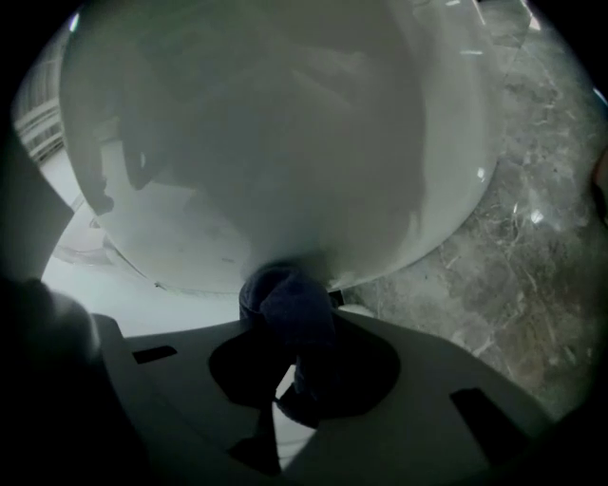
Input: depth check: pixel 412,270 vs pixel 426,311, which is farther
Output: Pixel 412,270.
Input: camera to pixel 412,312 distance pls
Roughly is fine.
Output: 24 centimeters.
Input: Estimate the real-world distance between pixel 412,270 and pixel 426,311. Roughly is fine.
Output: 9 centimeters.
